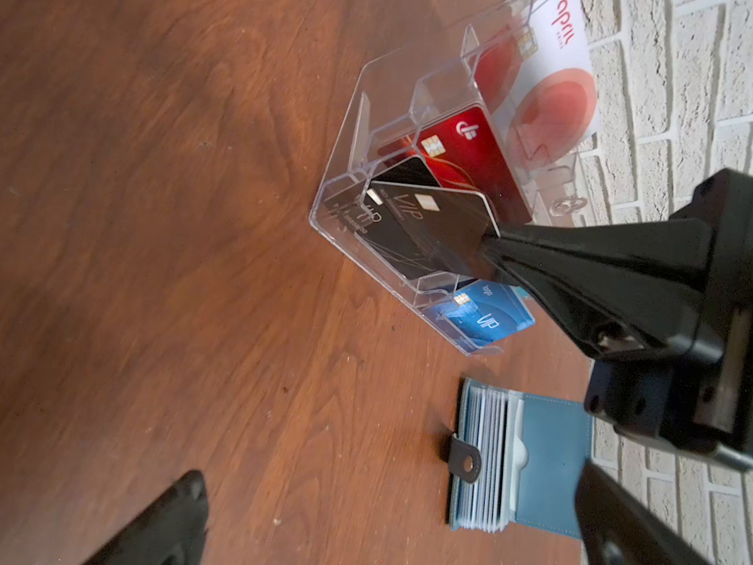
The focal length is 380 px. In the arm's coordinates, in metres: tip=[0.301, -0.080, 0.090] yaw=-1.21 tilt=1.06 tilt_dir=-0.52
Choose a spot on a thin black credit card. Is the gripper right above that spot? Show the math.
Thin black credit card: pixel (424, 230)
Where the gripper would land: (211, 433)
Error right in the image ≈ 0.077 m
Error up in the image ≈ 0.080 m
Image right, in the arm's axes = (cos(yaw), sin(yaw)) = (cos(-1.21), sin(-1.21)) = (0.353, -0.936)
Image up, in the arm's axes = (-sin(yaw), cos(yaw)) = (0.936, 0.353)
Move = error right × image right + error up × image up = 0.077 × (0.353, -0.936) + 0.080 × (0.936, 0.353) = (0.102, -0.044) m
New position = tip + move = (0.301, -0.080) + (0.102, -0.044) = (0.403, -0.124) m
Distance to move = √(0.102² + (-0.044)²) = 0.111 m
Lined up (within 0.02 m)? 0.111 ≥ 0.02, so no
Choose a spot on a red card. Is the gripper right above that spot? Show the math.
Red card: pixel (471, 155)
Where the gripper would land: (211, 433)
Error right in the image ≈ 0.083 m
Error up in the image ≈ 0.112 m
Image right, in the arm's axes = (cos(yaw), sin(yaw)) = (cos(-1.21), sin(-1.21)) = (0.353, -0.936)
Image up, in the arm's axes = (-sin(yaw), cos(yaw)) = (0.936, 0.353)
Move = error right × image right + error up × image up = 0.083 × (0.353, -0.936) + 0.112 × (0.936, 0.353) = (0.134, -0.038) m
New position = tip + move = (0.301, -0.080) + (0.134, -0.038) = (0.435, -0.118) m
Distance to move = √(0.134² + (-0.038)²) = 0.139 m
Lined up (within 0.02 m)? 0.139 ≥ 0.02, so no
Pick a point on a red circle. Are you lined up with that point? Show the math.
Red circle: pixel (558, 110)
Where the gripper would land: (211, 433)
Error right in the image ≈ 0.128 m
Error up in the image ≈ 0.143 m
Image right, in the arm's axes = (cos(yaw), sin(yaw)) = (cos(-1.21), sin(-1.21)) = (0.353, -0.936)
Image up, in the arm's axes = (-sin(yaw), cos(yaw)) = (0.936, 0.353)
Move = error right × image right + error up × image up = 0.128 × (0.353, -0.936) + 0.143 × (0.936, 0.353) = (0.179, -0.069) m
New position = tip + move = (0.301, -0.080) + (0.179, -0.069) = (0.480, -0.149) m
Distance to move = √(0.179² + (-0.069)²) = 0.192 m
Lined up (within 0.02 m)? 0.192 ≥ 0.02, so no
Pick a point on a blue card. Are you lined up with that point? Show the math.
Blue card: pixel (488, 316)
Where the gripper would land: (211, 433)
Error right in the image ≈ 0.185 m
Error up in the image ≈ 0.040 m
Image right, in the arm's axes = (cos(yaw), sin(yaw)) = (cos(-1.21), sin(-1.21)) = (0.353, -0.936)
Image up, in the arm's axes = (-sin(yaw), cos(yaw)) = (0.936, 0.353)
Move = error right × image right + error up × image up = 0.185 × (0.353, -0.936) + 0.040 × (0.936, 0.353) = (0.103, -0.159) m
New position = tip + move = (0.301, -0.080) + (0.103, -0.159) = (0.404, -0.239) m
Distance to move = √(0.103² + (-0.159)²) = 0.189 m
Lined up (within 0.02 m)? 0.189 ≥ 0.02, so no
